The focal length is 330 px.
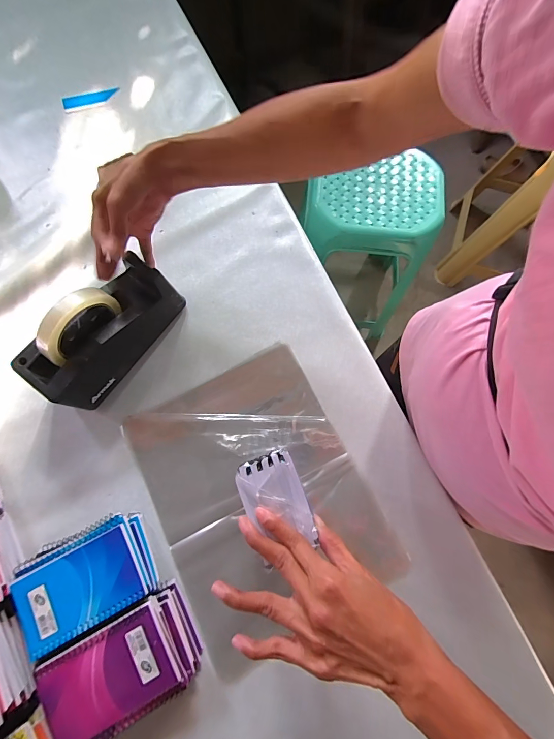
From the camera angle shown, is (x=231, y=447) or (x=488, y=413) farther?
(x=231, y=447)

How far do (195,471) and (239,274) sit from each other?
296 millimetres

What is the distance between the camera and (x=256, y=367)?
0.476 metres

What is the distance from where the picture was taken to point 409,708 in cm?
22.9

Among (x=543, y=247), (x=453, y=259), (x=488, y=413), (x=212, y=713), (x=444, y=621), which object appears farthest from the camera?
(x=453, y=259)

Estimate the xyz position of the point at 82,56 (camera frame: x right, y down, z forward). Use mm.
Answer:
(-354, -569, 590)

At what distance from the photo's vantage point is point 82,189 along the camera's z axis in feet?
1.719

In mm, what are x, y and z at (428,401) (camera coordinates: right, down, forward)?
(174, 36, 381)

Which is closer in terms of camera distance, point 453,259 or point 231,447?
point 231,447

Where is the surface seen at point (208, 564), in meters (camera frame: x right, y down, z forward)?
(-0.085, 0.243, 0.414)

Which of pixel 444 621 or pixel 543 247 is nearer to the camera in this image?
pixel 543 247

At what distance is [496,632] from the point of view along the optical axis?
0.432 meters

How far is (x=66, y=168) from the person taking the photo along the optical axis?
542 millimetres

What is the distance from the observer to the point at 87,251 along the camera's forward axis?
19.69 inches

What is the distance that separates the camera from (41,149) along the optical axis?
0.557 meters

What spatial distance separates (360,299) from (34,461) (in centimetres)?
130.1

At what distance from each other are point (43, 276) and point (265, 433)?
1.342 ft

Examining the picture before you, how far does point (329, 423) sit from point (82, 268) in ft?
1.440

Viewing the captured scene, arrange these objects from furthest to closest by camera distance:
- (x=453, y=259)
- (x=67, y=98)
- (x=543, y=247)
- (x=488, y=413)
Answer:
1. (x=453, y=259)
2. (x=67, y=98)
3. (x=488, y=413)
4. (x=543, y=247)

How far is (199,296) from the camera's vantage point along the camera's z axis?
19.63 inches

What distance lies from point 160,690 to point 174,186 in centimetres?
54.1

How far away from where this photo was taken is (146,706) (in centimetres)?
34.7

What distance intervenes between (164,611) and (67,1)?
41.64 inches
